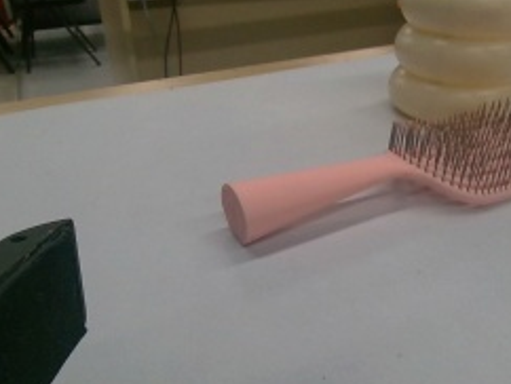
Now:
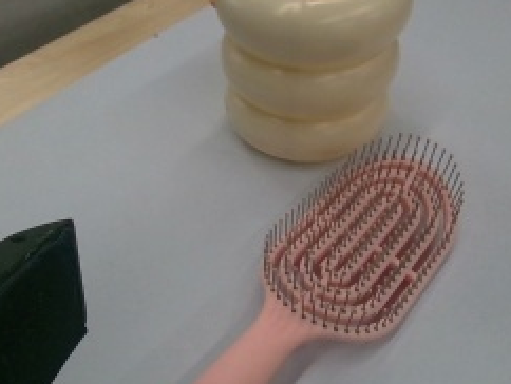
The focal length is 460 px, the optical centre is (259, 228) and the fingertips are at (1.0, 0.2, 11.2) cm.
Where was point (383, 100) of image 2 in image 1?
out of view
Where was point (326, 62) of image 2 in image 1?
[474, 29]
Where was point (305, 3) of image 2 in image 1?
out of view
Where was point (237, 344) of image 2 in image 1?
[353, 161]
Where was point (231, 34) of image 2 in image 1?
[408, 18]
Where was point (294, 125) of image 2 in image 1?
[440, 89]
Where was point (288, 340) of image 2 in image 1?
[392, 168]
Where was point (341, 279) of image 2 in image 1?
[447, 165]
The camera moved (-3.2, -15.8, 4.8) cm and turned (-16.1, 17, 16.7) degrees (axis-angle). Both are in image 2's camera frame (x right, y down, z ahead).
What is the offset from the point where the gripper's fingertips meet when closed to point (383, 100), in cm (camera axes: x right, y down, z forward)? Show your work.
In image 1: out of view, so can't triangulate
Estimated depth ≈ 28.4 cm
Right of the camera = (x - centre x) · depth / focal length = (383 - 259) · 28.4 / 460 = 7.7 cm
Down from the camera = (y - centre y) · depth / focal length = (100 - 228) · 28.4 / 460 = -7.9 cm
From the fingertips = (right, down, depth) - fingertips = (7.7, -7.9, 28.4) - (1.0, 0.2, 11.2) = (6.7, -8.1, 17.2) cm
If I closed now, would that point be between the fingertips? no
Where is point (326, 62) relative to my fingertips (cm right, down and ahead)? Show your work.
In image 1: (474, 29)
Lens distortion: small
With the camera's turn undone = (474, 29) rotated by (16.1, -17, -16.7) degrees = (259, -169)
Shift in y = -169 - 62 = -231 px
Pixels from centre = -169 - 228 = -397 px
Depth = (focal length · move down - pixels from centre · move ahead) / shift = (460 · (-15.8) - (-397) · 4.8) / (-231) = (-7268 - (-1905.6)) / (-231) = -5362.4 / (-231) = 23.2 cm
Right of the camera = (x - centre x) · depth / focal length = (326 - 259) · 23.2 / 460 = 3.4 cm
Down from the camera = (y - centre y) · depth / focal length = (62 - 228) · 23.2 / 460 = -8.4 cm
From the fingertips = (right, down, depth) - fingertips = (3.4, -8.4, 23.2) - (1.0, 0.2, 11.2) = (2.4, -8.6, 12.0) cm
If I closed now, would that point be between the fingertips? no
